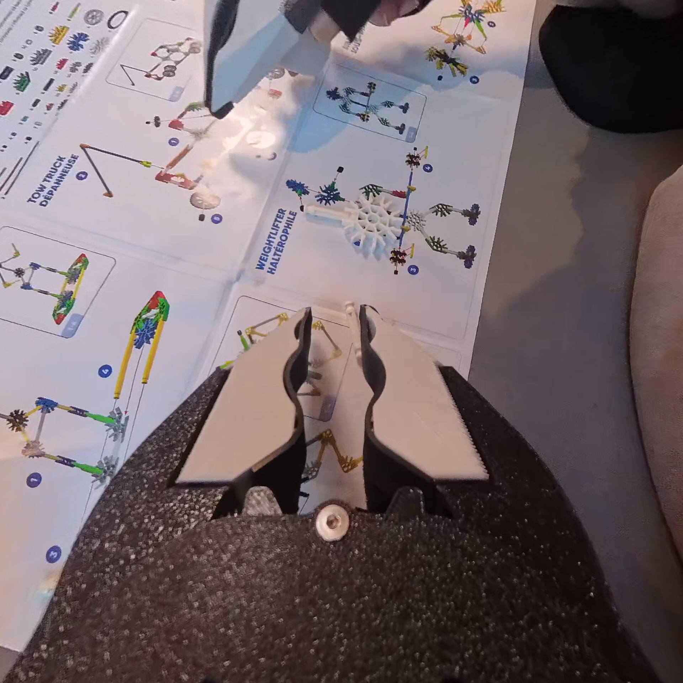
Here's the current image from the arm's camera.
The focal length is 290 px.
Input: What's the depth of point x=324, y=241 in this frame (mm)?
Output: approx. 179 millimetres
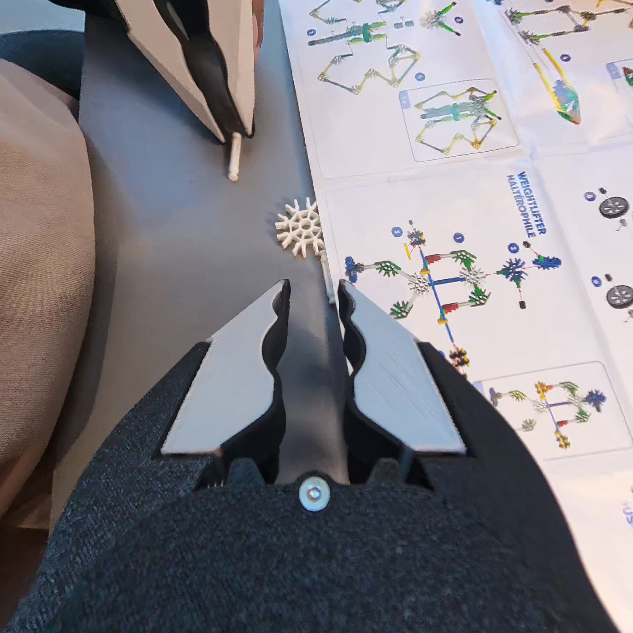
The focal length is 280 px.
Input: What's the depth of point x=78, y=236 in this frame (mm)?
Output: approx. 156 millimetres
